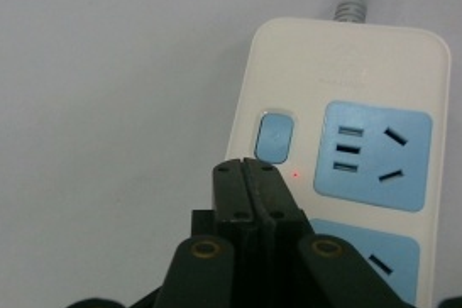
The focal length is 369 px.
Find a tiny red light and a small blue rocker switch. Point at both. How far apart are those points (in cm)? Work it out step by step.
Tiny red light: at (297, 173), depth ≈ 12.5 cm
Small blue rocker switch: at (274, 137), depth ≈ 12.9 cm
Gap in the image plane ≈ 1.4 cm
Depth gap = 12.9 − 12.5 = 0.4 cm
Total distance = √(gap in the image plane² + depth gap²) = √(1.4² + 0.4²) = 1.5 cm
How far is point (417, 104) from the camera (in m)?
0.124
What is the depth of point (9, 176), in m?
0.178
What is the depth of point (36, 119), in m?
0.185
